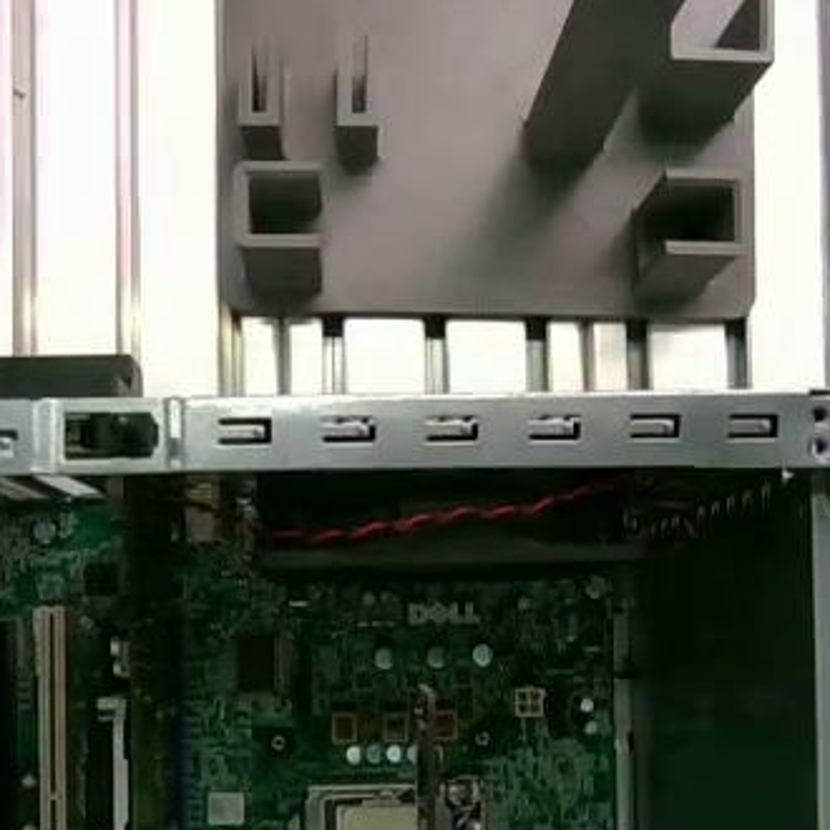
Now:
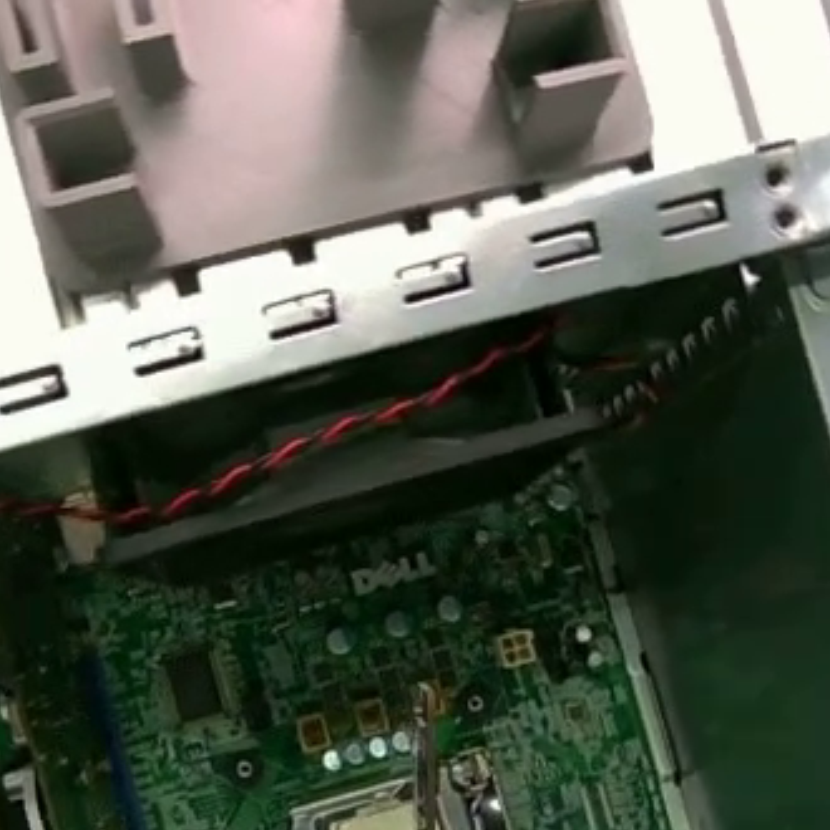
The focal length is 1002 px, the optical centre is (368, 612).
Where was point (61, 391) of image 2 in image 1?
[266, 438]
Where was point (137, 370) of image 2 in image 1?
[324, 438]
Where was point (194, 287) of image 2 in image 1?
[338, 332]
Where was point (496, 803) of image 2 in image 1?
[478, 825]
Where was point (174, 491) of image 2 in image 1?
[321, 525]
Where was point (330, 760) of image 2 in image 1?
[352, 754]
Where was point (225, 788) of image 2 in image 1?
[258, 754]
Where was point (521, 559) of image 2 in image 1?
[551, 629]
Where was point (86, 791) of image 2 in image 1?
[157, 727]
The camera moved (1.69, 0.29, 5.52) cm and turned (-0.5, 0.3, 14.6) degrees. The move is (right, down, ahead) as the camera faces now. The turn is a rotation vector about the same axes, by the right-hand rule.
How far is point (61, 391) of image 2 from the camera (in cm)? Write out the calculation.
In image 1: (266, 438)
Lens distortion: small
Without the rotation = (266, 438) rotated by (0.5, -0.3, -14.6) degrees = (219, 461)
Parallax in x = 219 - 61 = 158 px
Pixels from centre = 219 - 368 = -149 px
Depth = (focal length × move right - pixels from centre × move ahead) / parallax = (1002 × 1.69 - (-149) × 5.52) / 158 = (1693.38 - (-822.48)) / 158 = 2515.86 / 158 = 15.9 cm
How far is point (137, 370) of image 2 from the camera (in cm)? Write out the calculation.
In image 1: (324, 438)
Lens distortion: small
Without the rotation = (324, 438) rotated by (0.5, -0.3, -14.6) degrees = (275, 446)
Parallax in x = 275 - 137 = 138 px
Pixels from centre = 275 - 368 = -93 px
Depth = (focal length × move right - pixels from centre × move ahead) / parallax = (1002 × 1.69 - (-93) × 5.52) / 138 = (1693.38 - (-513.36)) / 138 = 2206.74 / 138 = 16.0 cm
